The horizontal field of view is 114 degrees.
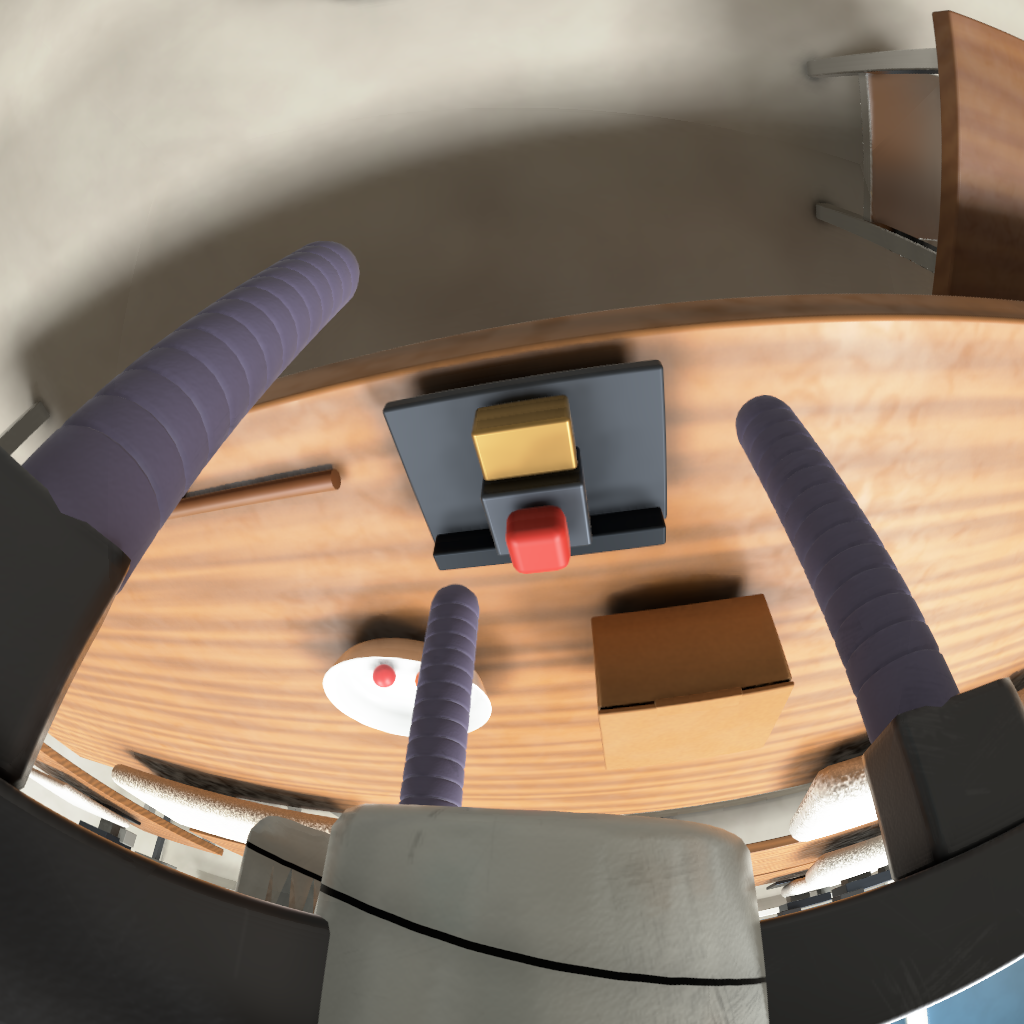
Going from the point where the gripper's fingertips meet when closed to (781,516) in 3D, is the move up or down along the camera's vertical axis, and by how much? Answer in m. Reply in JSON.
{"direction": "down", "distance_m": 0.020}

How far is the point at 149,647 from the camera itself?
0.58 metres

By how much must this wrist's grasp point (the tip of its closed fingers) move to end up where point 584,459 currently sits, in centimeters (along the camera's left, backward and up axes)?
(-4.4, -18.1, 1.4)

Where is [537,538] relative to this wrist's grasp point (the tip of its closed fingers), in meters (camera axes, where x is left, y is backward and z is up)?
(-0.012, -0.134, -0.034)

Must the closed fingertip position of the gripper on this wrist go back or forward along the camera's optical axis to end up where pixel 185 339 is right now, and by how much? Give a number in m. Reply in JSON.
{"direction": "back", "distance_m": 0.086}

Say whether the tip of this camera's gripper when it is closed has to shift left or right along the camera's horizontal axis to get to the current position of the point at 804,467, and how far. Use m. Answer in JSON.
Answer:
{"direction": "right", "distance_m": 0.060}

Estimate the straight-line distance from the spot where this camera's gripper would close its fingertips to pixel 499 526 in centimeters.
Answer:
16.8

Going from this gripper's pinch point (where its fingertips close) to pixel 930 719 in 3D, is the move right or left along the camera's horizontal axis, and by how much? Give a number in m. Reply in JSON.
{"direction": "right", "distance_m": 0.057}

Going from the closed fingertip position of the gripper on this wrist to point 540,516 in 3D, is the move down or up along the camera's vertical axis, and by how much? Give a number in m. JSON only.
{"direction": "down", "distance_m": 0.022}

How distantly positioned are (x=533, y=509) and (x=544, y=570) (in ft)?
0.12

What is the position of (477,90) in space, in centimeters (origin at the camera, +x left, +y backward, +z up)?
(6.5, -74.1, 79.4)

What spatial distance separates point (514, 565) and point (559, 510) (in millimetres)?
40

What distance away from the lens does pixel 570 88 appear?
2.405 ft

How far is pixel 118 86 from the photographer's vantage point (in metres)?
0.63

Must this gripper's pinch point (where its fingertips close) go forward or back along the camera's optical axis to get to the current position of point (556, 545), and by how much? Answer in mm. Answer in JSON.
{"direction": "forward", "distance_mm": 136}

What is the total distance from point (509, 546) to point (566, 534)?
3.2cm

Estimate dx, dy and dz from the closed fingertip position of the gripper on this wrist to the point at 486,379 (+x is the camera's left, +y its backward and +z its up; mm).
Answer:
(18, -182, 65)

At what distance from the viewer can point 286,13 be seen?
1.962ft

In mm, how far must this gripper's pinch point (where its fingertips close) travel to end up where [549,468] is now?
151

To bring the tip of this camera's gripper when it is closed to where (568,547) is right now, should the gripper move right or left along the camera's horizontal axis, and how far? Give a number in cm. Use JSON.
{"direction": "right", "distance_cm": 3.0}
